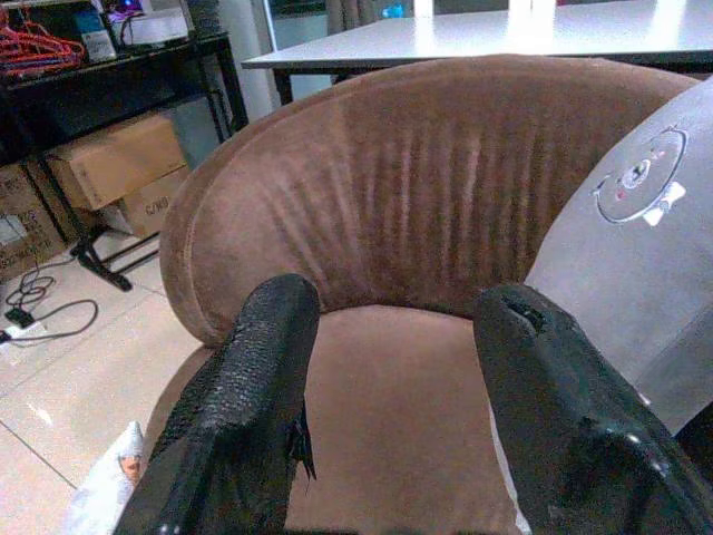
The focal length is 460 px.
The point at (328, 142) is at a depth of 69.8 cm.
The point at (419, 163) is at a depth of 66.4 cm.
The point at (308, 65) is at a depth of 91.8 cm.
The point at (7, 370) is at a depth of 133.2 cm.
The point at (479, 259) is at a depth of 65.0 cm.
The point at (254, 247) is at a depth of 68.1 cm.
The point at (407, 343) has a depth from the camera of 66.9 cm.
